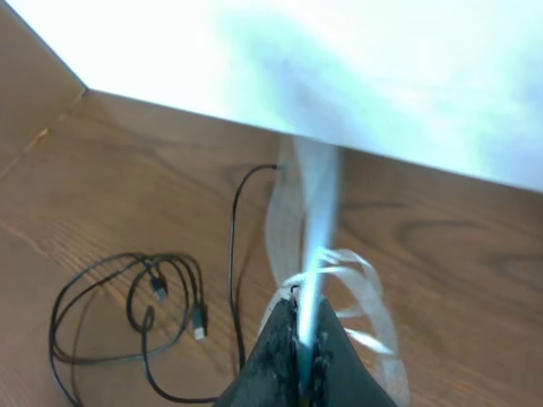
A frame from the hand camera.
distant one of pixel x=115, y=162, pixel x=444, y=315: pixel x=115, y=162
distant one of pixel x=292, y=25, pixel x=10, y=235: pixel x=10, y=235
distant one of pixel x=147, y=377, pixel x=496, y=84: pixel x=147, y=377
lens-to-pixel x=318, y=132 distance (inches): 22.0
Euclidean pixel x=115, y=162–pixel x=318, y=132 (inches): 16.0
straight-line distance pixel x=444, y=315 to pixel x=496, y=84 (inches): 9.6
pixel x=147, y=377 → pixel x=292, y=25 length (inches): 18.0
